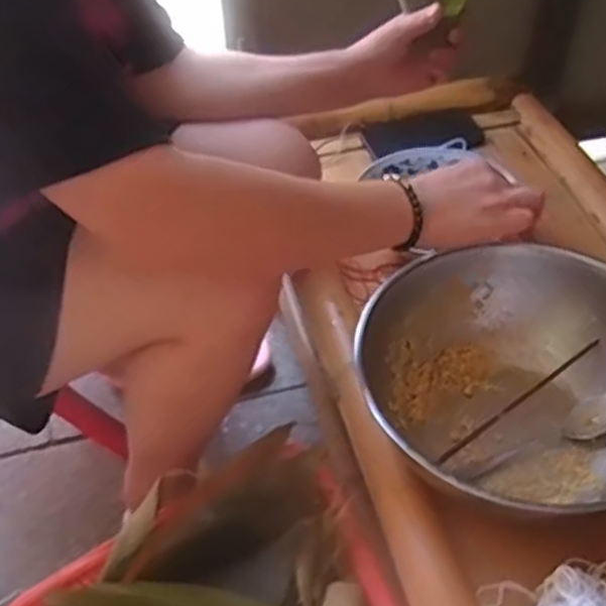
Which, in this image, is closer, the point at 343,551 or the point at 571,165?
the point at 343,551

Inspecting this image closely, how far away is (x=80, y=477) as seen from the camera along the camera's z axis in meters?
1.07

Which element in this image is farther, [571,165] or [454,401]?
[571,165]

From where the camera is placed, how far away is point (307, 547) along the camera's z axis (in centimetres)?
71.0

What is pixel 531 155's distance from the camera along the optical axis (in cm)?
109.5

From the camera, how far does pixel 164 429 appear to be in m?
0.73

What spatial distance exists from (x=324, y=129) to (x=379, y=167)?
7.08 inches

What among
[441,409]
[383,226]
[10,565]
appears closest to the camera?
[383,226]

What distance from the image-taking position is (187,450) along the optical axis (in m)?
0.75

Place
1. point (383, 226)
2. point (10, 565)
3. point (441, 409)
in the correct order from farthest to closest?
point (10, 565), point (441, 409), point (383, 226)

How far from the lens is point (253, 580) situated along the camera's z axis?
756 mm

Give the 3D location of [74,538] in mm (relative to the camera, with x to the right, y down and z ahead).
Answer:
(-300, 312, 1008)

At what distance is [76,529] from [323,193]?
62.9 centimetres

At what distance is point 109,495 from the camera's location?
3.437 feet

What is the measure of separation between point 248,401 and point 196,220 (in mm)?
620

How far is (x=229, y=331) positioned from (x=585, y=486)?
35.7 cm

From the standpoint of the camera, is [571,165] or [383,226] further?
[571,165]

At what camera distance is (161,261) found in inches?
23.80

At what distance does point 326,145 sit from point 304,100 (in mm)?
226

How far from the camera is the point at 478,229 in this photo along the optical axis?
675 mm

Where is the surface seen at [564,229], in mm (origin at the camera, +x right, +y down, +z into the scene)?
(337, -92, 998)

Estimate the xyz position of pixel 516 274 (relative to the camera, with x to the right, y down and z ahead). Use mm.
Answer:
(217, -26, 780)

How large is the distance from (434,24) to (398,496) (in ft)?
1.61
